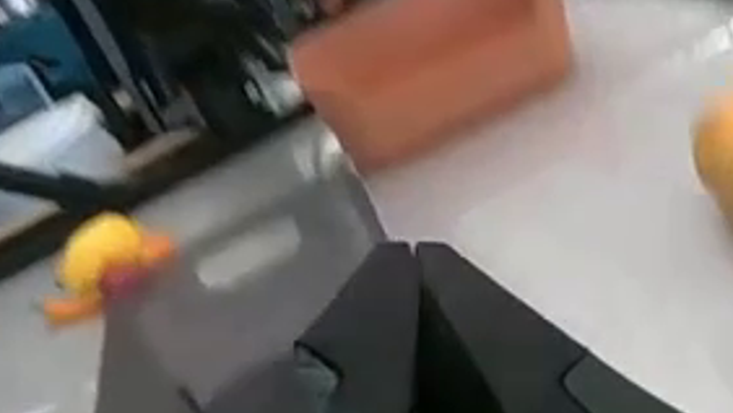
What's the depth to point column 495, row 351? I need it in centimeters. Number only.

7.7

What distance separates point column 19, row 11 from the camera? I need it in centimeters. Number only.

277.5

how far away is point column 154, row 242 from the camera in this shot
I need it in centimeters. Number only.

64.5

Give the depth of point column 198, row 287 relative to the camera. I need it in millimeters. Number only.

439

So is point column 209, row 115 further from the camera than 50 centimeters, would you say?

Yes

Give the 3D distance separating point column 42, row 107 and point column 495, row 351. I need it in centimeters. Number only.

275.5

